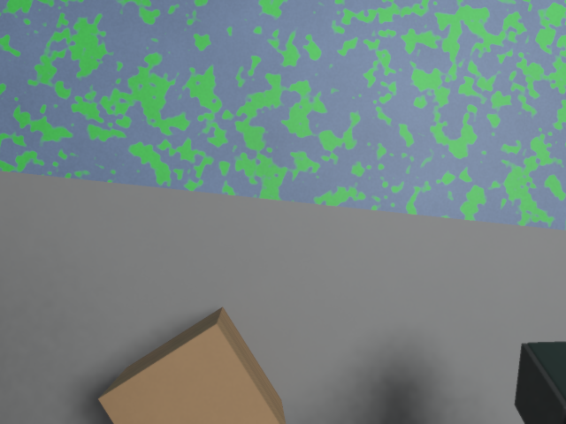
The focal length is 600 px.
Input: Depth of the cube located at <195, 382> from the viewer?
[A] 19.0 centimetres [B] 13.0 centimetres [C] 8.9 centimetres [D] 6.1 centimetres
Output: [B] 13.0 centimetres
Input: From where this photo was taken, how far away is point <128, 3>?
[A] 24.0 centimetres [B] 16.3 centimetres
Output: [B] 16.3 centimetres
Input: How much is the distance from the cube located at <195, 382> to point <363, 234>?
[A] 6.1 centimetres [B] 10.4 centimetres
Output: [A] 6.1 centimetres
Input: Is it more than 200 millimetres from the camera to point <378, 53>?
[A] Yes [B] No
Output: [B] No
